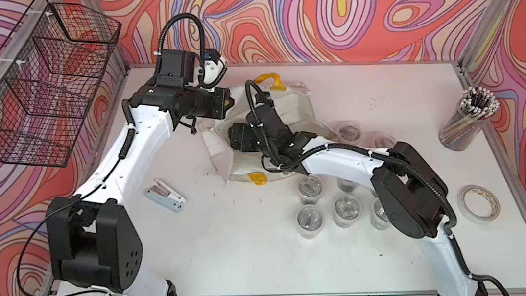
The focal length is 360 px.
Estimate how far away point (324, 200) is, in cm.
91.7
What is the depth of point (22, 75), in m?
0.74
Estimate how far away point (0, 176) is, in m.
0.72
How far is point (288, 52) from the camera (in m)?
1.24
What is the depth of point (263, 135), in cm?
73.4
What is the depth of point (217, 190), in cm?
93.8
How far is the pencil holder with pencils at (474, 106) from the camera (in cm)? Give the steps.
Real size ~ 10.2 cm
Edges: (460, 120), (489, 91)
Apparent size = sqrt((489 - 460)**2 + (120 - 91)**2) = 41 px
Distance = focal length * real size / apparent size = 360 * 10.2 / 41 = 89.6 cm
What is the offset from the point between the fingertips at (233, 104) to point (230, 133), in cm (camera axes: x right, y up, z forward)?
-0.8, -6.9, 1.1
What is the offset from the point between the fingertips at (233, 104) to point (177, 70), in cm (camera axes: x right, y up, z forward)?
-7.6, 6.4, -19.9
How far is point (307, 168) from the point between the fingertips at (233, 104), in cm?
25.2
